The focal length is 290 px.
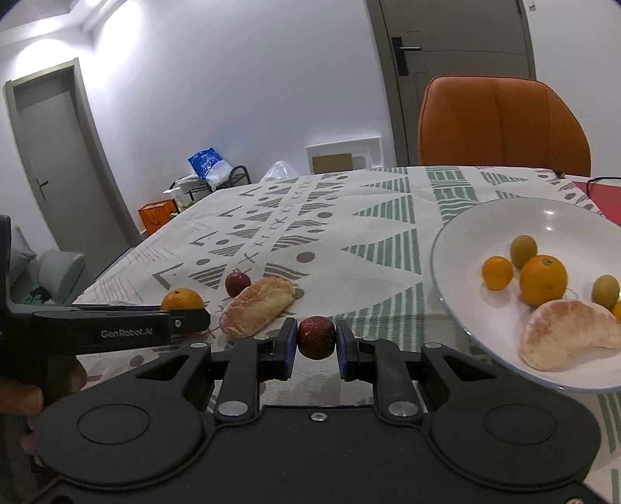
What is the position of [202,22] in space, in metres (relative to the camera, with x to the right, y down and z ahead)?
(-0.782, -1.568, 1.348)

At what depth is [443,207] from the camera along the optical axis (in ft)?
1.022

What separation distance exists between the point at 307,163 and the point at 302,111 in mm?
337

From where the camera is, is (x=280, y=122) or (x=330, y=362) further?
(x=280, y=122)

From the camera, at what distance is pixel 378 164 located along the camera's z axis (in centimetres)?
162.7

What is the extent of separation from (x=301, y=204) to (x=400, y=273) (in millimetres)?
214

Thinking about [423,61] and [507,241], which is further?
[423,61]

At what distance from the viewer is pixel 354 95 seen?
145.8 centimetres

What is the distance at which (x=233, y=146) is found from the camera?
1.859 metres

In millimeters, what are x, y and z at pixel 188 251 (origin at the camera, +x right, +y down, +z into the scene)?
(-178, -7, 367)

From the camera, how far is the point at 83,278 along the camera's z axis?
1189 millimetres

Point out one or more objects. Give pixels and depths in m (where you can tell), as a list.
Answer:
- pomelo segment (567, 333)
- white bowl (462, 233): 0.217 m

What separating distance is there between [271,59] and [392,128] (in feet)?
2.768

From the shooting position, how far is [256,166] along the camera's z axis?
1898 millimetres

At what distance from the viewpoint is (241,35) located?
4.512 ft

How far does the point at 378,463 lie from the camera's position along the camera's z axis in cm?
4.1

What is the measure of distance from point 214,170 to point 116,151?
4.334 feet

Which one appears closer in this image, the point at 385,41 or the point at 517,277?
the point at 517,277
